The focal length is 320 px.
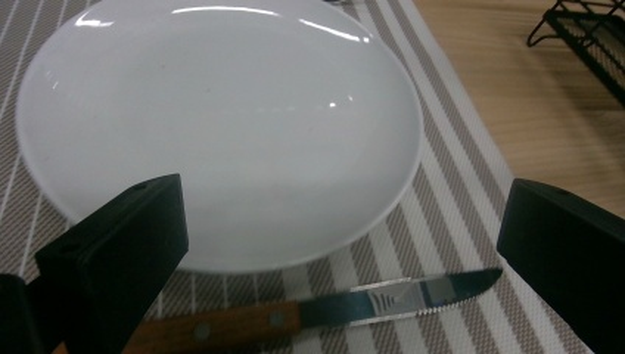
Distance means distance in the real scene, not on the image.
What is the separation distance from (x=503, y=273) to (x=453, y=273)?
0.03 meters

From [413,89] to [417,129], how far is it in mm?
30

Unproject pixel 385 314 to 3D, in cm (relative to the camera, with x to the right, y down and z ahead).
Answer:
(3.1, 5.9, 13.8)

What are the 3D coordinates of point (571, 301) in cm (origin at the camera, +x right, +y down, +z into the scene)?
(5.5, 2.7, 6.8)

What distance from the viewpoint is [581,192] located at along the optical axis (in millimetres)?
201

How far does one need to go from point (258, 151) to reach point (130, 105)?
0.241 ft

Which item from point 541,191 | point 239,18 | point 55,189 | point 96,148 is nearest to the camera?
point 541,191

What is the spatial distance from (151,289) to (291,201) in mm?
92

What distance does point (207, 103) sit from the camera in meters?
0.18

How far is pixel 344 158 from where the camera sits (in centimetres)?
17.6

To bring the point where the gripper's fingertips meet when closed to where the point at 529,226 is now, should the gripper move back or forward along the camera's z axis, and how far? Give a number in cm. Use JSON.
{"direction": "back", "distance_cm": 3.8}

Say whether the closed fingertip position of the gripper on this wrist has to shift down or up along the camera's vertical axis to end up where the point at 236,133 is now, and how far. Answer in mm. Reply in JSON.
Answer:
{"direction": "up", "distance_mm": 31}

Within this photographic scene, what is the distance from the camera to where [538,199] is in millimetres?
73

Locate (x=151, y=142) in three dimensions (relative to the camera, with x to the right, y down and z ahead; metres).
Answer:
(-0.082, -0.018, 0.162)

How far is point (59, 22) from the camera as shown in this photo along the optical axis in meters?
0.20

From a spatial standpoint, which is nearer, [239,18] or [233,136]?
[233,136]

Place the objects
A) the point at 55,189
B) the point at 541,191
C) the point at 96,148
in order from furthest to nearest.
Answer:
the point at 96,148 > the point at 55,189 > the point at 541,191

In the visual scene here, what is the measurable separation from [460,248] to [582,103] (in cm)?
18.9

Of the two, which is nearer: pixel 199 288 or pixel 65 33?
pixel 199 288

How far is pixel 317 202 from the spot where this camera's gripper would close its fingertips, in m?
0.05

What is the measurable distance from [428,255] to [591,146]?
16.8cm

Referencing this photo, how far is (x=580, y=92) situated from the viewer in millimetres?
260

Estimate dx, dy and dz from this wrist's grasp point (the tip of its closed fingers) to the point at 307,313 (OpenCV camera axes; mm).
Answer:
(-12, 49, 19)

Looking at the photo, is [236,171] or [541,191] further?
[236,171]

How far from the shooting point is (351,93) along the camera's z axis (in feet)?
0.67

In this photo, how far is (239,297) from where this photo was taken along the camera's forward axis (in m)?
0.13

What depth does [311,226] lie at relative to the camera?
0.14 meters
